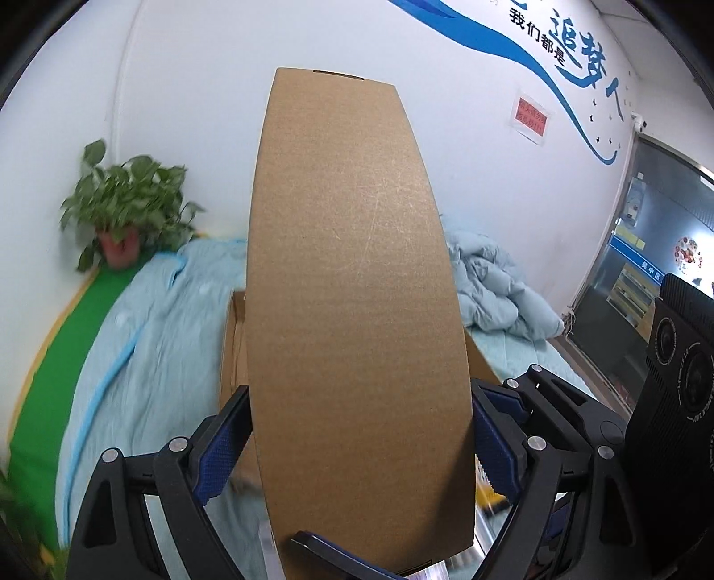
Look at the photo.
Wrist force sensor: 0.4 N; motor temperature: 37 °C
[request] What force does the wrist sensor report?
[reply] The wrist sensor reports a force of 0.4 N.
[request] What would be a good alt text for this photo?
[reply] A robot gripper holds a tall brown cardboard box in a white-walled room with a leafy potted plant and light blue bedding.
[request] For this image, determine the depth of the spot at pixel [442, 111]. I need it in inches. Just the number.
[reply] 29.1
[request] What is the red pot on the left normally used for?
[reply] Holding a growing plant
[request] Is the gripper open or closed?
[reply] The gripper is partly open, with its fingers on either side of a brown cardboard box.
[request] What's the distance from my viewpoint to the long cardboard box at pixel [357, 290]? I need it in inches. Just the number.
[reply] 3.7
